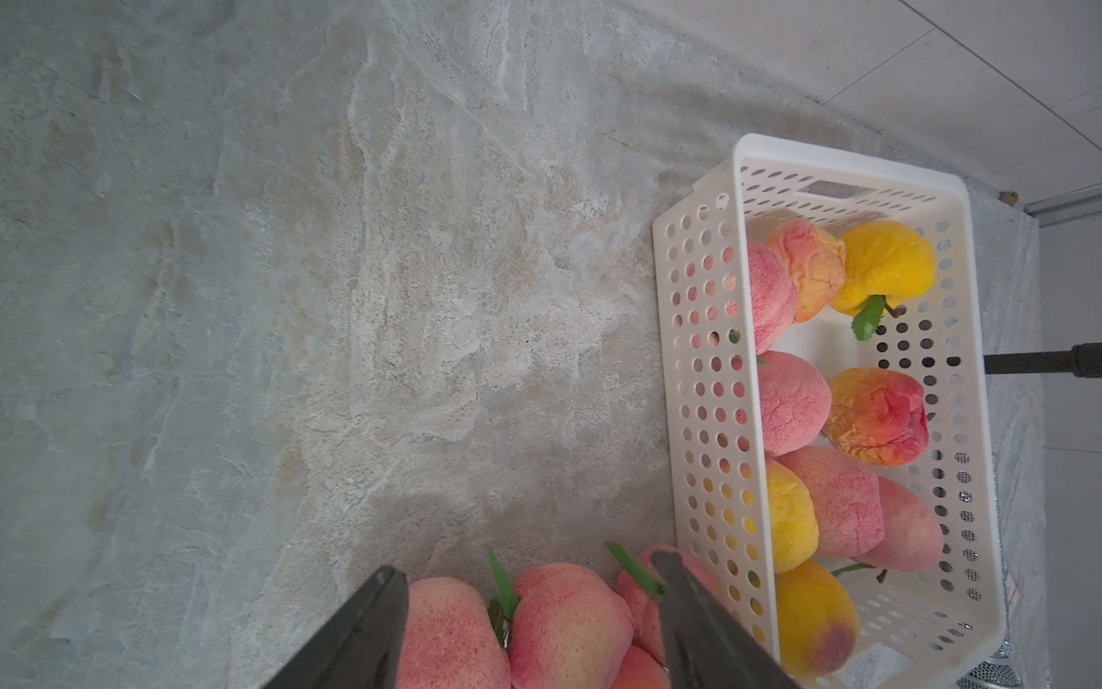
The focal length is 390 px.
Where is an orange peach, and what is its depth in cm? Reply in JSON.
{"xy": [878, 429], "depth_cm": 29.1}
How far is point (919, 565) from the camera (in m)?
0.293
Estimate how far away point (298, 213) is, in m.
0.203
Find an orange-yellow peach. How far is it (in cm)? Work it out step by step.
Pixel: (813, 252)
Endpoints: (796, 220), (827, 303)
Size in pixels = √((827 − 796)² + (303 − 220)²) = 89 px
Actual size ≈ 6.1 cm
Distance = focal length × actual size ÷ size in pixels = 390 × 6.1 ÷ 89 = 26.7 cm
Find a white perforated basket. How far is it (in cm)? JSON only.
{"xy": [935, 613], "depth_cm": 31.4}
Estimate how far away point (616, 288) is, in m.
0.273
